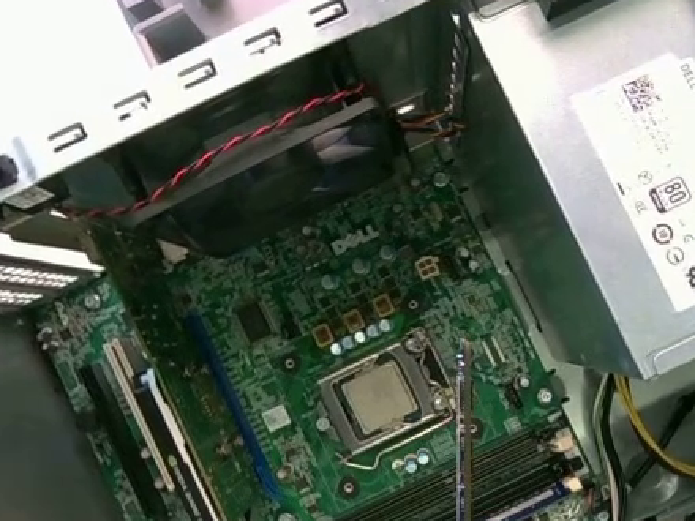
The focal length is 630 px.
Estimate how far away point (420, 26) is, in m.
0.213
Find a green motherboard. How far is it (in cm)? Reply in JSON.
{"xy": [294, 357], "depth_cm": 34.4}
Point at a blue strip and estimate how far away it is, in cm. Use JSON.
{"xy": [196, 322], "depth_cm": 34.0}
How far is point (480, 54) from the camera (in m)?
0.212
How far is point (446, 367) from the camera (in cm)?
34.1
